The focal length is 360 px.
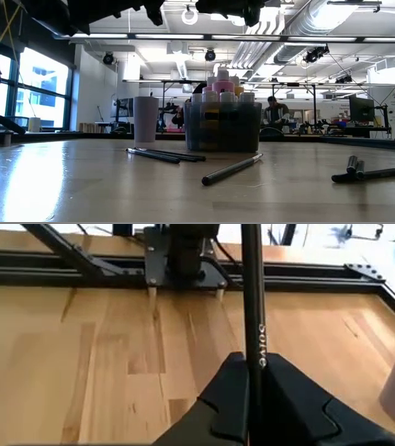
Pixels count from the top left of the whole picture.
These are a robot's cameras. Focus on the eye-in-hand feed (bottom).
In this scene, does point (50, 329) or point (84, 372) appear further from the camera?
point (50, 329)

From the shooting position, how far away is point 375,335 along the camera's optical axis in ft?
1.757

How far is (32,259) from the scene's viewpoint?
0.558 m

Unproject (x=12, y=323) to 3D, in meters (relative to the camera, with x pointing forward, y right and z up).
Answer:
(0.468, -0.233, 0.016)

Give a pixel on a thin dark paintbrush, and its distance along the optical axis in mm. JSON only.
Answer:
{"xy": [248, 237], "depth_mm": 105}

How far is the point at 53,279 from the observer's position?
534mm

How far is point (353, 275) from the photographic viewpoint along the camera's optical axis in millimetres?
652

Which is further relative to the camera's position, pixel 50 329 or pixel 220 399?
pixel 50 329

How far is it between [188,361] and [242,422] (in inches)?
15.14

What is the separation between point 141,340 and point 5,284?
229 mm

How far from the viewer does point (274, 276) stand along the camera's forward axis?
0.615 meters

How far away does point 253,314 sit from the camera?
0.100 metres

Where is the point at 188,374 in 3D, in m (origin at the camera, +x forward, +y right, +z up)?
(0.432, -0.010, -0.046)

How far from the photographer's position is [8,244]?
0.607 meters

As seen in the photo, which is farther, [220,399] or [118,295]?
[118,295]

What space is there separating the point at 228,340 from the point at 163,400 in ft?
0.451

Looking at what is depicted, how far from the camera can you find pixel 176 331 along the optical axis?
0.492m

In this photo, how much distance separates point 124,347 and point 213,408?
15.63 inches
